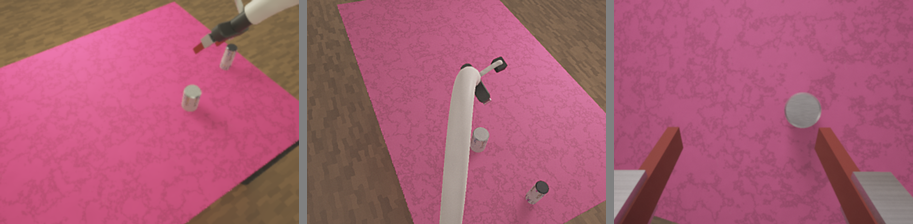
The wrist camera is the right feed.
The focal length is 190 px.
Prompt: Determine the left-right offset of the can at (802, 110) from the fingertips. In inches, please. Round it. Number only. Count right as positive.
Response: 4

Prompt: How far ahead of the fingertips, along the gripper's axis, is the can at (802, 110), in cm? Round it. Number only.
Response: 24

